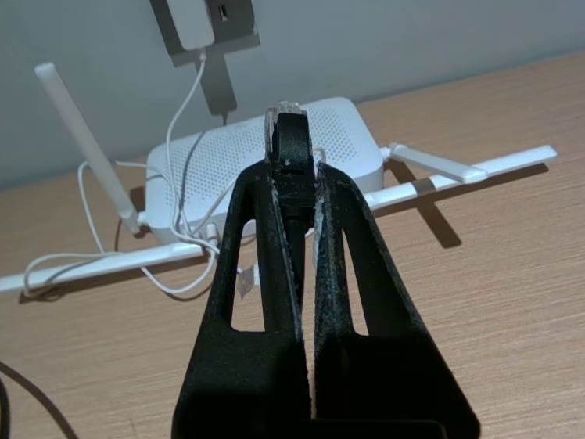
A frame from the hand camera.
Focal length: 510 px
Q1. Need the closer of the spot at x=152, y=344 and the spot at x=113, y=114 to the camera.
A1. In the comparison between the spot at x=152, y=344 and the spot at x=113, y=114, the closer to the camera is the spot at x=152, y=344.

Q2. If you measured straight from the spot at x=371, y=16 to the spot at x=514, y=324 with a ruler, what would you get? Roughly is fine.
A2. A string stretched from the spot at x=371, y=16 to the spot at x=514, y=324 would measure 30 cm.

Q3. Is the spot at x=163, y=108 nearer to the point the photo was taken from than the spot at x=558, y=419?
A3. Nope.

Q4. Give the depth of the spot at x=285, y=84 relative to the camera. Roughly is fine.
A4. The spot at x=285, y=84 is at a depth of 50 cm.

